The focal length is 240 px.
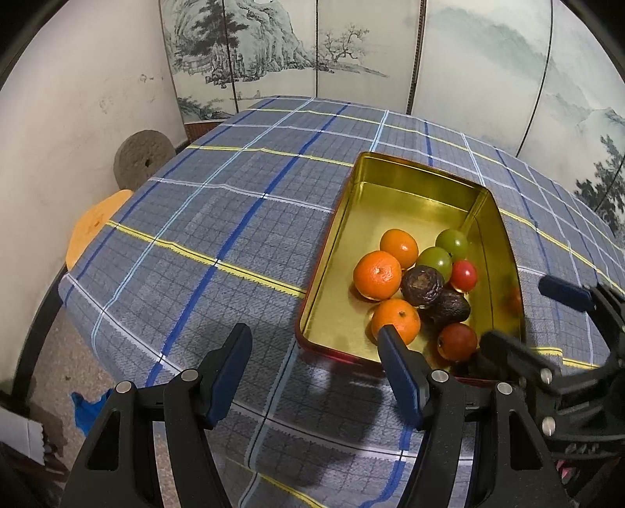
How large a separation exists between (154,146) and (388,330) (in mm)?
1649

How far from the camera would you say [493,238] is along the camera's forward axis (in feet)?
0.697

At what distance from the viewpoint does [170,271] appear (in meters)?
0.219

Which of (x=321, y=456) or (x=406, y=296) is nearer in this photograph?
(x=321, y=456)

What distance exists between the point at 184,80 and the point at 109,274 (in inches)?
60.16

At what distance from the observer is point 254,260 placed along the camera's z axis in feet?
0.745

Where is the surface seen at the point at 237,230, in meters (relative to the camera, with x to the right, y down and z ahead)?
(-0.083, -0.037, 0.251)

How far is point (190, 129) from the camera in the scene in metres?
1.348

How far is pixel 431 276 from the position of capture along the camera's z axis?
0.167 meters

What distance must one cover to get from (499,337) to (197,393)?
0.143 metres

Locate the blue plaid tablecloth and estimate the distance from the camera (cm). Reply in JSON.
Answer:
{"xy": [218, 219], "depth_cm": 26.3}

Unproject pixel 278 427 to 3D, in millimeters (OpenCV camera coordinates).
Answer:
(-24, 116, 141)

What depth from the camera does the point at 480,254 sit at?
0.231 meters

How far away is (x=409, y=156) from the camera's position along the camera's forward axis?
355 millimetres

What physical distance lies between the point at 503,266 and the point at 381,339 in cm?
17.5

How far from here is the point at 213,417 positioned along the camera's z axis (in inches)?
2.37

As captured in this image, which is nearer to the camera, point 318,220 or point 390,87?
point 318,220

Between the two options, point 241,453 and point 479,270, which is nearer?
point 241,453
